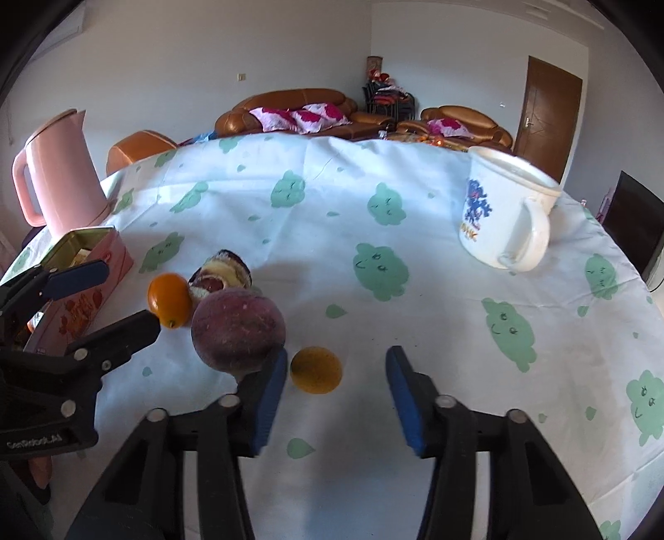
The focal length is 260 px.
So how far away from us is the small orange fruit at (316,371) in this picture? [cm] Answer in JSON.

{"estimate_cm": 12.2}

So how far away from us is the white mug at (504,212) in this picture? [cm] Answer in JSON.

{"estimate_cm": 17.1}

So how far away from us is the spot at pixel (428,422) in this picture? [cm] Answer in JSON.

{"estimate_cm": 6.6}

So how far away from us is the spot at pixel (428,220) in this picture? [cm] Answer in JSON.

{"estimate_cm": 26.4}

